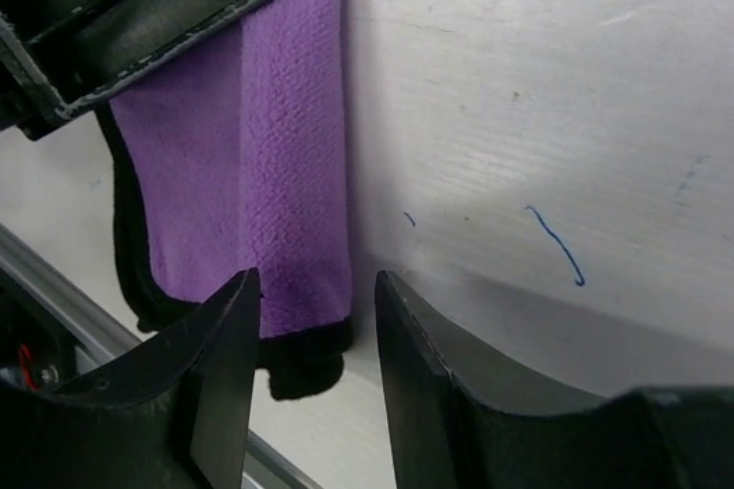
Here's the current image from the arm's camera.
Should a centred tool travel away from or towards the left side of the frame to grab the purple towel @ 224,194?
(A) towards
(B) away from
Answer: A
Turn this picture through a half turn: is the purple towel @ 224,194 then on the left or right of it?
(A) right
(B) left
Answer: A
